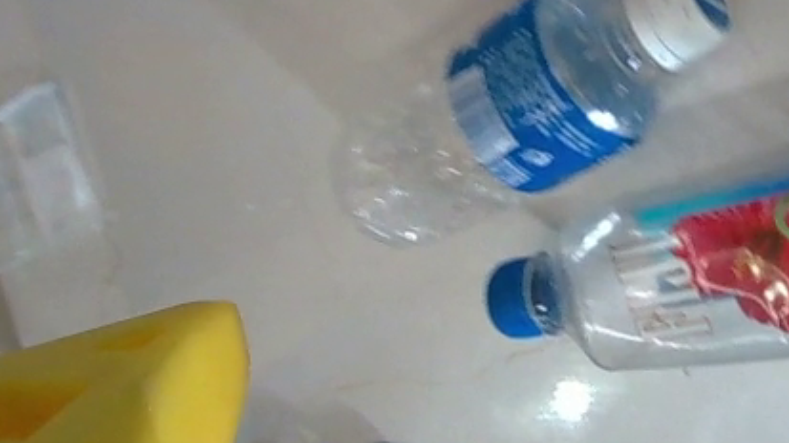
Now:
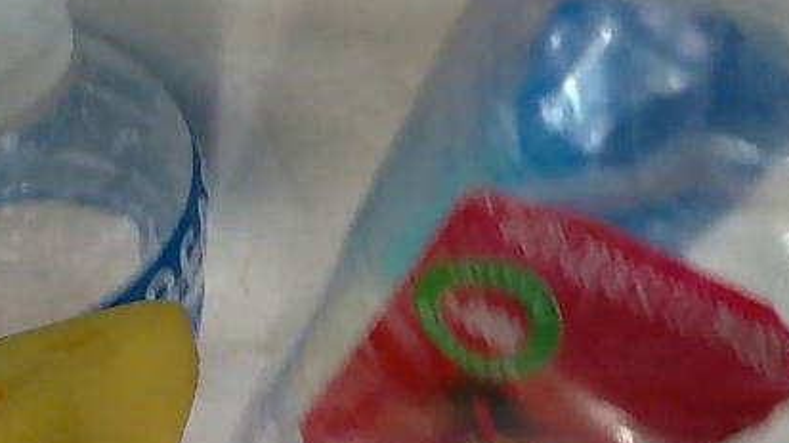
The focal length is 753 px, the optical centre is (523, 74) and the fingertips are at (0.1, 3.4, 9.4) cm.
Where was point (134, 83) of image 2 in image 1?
[658, 86]
